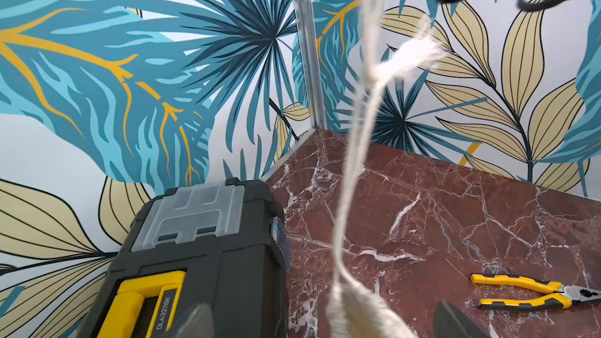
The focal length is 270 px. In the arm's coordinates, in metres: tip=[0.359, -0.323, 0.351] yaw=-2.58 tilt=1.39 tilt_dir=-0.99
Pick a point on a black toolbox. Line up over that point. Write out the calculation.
Black toolbox: at (197, 255)
Spot straight below the gripper: below the picture
Offset right in the picture ≈ -0.157 m
Offset up in the picture ≈ 0.138 m
Picture right, in the arm's axes = (cos(yaw), sin(yaw)) = (cos(-2.58), sin(-2.58)) = (-0.846, -0.533)
Picture up, in the arm's axes = (-sin(yaw), cos(yaw)) = (0.533, -0.846)
Move = offset right · picture right + offset up · picture up = -0.157 · (-0.846, -0.533) + 0.138 · (0.533, -0.846) = (0.206, -0.033) m
New position = tip + move = (0.359, -0.323) + (0.206, -0.033) = (0.565, -0.356) m
Distance to move = √(0.206² + (-0.033)²) = 0.209 m
Lined up to begin with (within 0.02 m)? 0.209 ≥ 0.02, so no
